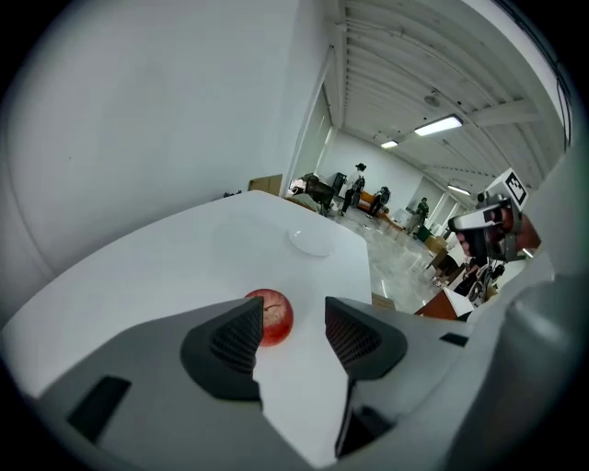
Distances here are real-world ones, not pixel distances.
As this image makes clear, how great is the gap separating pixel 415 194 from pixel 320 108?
491.0 centimetres

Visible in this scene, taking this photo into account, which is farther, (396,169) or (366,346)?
(396,169)

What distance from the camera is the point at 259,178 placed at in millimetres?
1003

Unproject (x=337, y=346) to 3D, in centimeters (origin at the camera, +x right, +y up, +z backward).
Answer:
(2.8, -7.4, -7.4)

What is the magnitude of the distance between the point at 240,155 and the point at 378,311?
85.2 centimetres

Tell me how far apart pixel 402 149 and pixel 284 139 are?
5036 millimetres

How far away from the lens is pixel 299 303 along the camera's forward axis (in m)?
0.252

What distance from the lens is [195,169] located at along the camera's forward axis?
1.485ft

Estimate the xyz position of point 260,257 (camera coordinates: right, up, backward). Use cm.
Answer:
(-8.2, -5.7, -32.4)

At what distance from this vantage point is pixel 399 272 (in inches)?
95.14

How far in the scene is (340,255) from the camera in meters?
0.420

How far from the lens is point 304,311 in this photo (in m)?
0.241

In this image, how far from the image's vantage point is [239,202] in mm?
519

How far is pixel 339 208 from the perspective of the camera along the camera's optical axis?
13.944 feet

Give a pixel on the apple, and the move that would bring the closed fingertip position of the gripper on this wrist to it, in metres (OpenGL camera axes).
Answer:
[269,317], offset (-0.041, -0.053, -0.046)

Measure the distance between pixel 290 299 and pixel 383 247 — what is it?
3602 millimetres

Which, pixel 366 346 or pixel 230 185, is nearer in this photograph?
pixel 366 346

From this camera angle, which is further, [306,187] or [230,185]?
[306,187]
